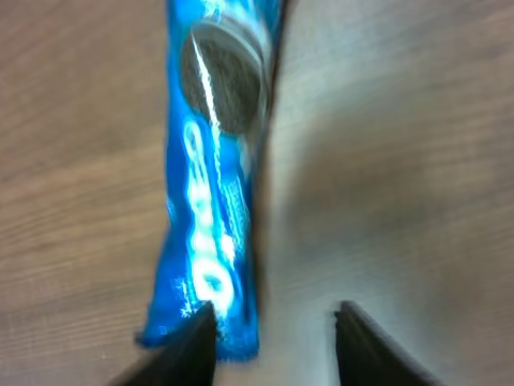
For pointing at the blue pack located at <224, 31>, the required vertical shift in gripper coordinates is up.
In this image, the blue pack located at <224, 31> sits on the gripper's left.
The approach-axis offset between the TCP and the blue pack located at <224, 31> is 3.3 inches.
